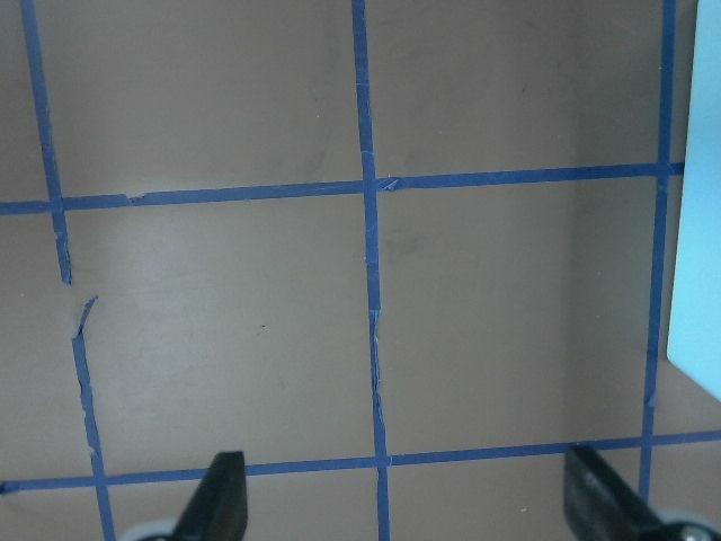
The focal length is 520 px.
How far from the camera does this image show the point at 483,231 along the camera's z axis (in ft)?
1.40

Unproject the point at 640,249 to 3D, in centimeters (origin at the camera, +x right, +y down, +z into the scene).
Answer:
(22.7, -1.4, 43.3)

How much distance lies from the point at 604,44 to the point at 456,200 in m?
0.16

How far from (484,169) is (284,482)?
32.2cm

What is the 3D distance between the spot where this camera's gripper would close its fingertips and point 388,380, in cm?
29.1

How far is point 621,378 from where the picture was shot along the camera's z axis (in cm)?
45.6

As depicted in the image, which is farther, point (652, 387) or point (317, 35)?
point (652, 387)

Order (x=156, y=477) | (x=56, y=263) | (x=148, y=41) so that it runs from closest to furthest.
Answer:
(x=148, y=41) → (x=56, y=263) → (x=156, y=477)

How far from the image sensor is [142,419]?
0.45 meters

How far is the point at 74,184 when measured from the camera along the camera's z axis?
0.41 metres

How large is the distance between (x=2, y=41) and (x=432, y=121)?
0.33 meters

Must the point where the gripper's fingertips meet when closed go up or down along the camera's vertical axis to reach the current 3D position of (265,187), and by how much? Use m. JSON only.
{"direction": "up", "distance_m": 0.123}

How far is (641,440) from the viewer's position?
18.45 inches

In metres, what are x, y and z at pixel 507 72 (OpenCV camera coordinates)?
(0.108, -0.150, 0.401)

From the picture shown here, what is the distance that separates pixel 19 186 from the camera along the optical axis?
0.40 m

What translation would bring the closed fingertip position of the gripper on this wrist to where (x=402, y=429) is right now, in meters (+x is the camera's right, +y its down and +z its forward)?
(0.020, 0.083, 0.298)

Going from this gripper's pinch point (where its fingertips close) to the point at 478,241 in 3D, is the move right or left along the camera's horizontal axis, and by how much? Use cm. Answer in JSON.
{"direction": "right", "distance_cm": 8.0}

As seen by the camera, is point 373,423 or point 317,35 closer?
point 317,35

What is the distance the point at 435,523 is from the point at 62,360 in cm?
35.7

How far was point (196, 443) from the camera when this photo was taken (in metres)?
0.45

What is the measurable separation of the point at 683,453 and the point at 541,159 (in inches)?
11.90

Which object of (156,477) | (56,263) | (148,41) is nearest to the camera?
(148,41)

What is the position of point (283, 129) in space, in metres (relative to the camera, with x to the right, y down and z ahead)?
(-0.065, -0.107, 0.403)

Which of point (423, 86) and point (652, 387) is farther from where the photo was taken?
point (652, 387)

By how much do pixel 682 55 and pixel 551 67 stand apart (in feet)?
0.34

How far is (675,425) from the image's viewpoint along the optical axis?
46.7 cm

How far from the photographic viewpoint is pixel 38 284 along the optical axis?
1.376ft
